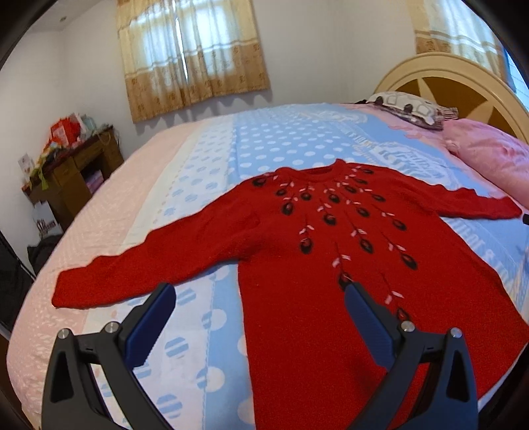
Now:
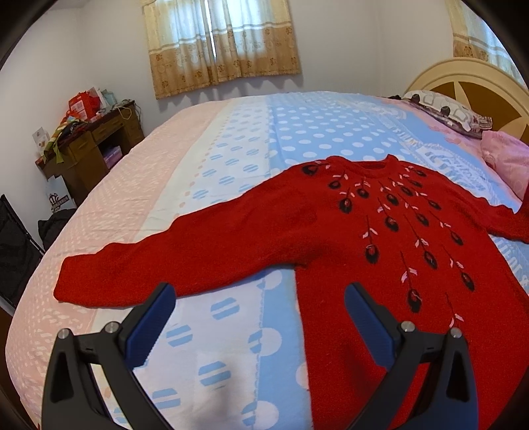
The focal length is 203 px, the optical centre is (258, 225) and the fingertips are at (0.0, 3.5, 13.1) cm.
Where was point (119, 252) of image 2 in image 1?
[105, 263]
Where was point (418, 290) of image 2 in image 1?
[350, 272]
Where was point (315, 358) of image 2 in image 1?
[252, 330]
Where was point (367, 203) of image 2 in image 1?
[308, 204]
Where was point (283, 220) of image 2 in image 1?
[233, 226]
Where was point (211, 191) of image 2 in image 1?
[178, 208]
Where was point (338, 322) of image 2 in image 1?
[272, 302]
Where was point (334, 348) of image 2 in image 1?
[267, 322]
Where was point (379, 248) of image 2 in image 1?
[314, 240]
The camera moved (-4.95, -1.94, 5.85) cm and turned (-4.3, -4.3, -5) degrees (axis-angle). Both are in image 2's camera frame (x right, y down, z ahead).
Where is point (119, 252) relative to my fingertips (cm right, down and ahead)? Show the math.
Same point in image 1: (105, 263)
Lens distortion: too large to triangulate
Depth ≈ 25.6 cm
Right of the camera ≈ -21.3 cm
Down from the camera ≈ 4.1 cm
From the fingertips = (right, down, depth) - fingertips = (-21.3, 4.1, 25.6) - (0.0, 3.5, 13.1) = (-21.3, 0.6, 12.5) cm
If I closed now, would that point be between the fingertips? no
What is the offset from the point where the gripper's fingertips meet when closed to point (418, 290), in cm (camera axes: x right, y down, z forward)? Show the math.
Same point in image 1: (350, 272)
Lens distortion: too large to triangulate
Depth ≈ 16.1 cm
Right of the camera ≈ 17.4 cm
Down from the camera ≈ 7.1 cm
From the fingertips = (right, down, depth) - fingertips = (17.4, 7.1, 16.1) - (0.0, 3.5, 13.1) = (17.4, 3.6, 3.0) cm
If I closed now, would that point be between the fingertips? no
